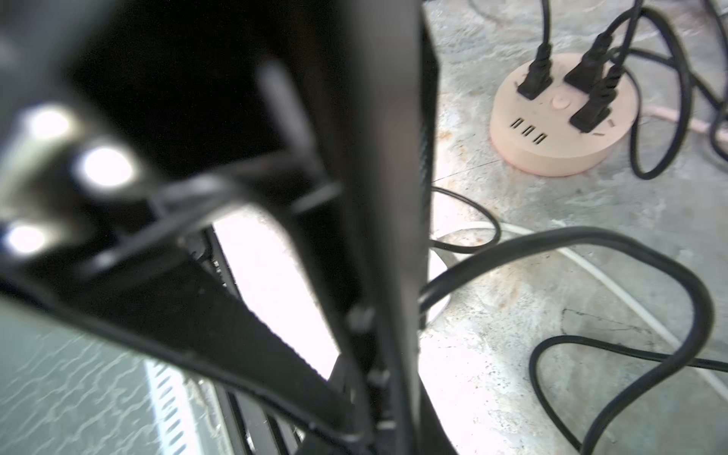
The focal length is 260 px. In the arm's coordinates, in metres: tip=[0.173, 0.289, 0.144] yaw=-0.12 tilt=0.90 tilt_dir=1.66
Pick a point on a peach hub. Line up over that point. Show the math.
Peach hub: at (563, 118)
Spot straight below the gripper: (410, 356)
Gap right in the image ≈ 0.143 m
Gap up in the image ≈ 0.176 m
Image right, in the arm's axes = (cos(yaw), sin(yaw)) = (cos(-0.12), sin(-0.12)) = (0.993, -0.120)
Image up, in the arm's axes = (-sin(yaw), cos(yaw)) = (0.120, 0.993)
Move = gap right × image right + gap up × image up = 0.143 × (0.993, -0.120) + 0.176 × (0.120, 0.993) = (0.163, 0.158) m
Target = tip + move = (0.173, 0.289) + (0.163, 0.158) = (0.336, 0.447) m
Length of the move = √(0.163² + 0.158²) = 0.227 m
Lined up before the move (within 0.02 m)? 0.227 ≥ 0.02, so no
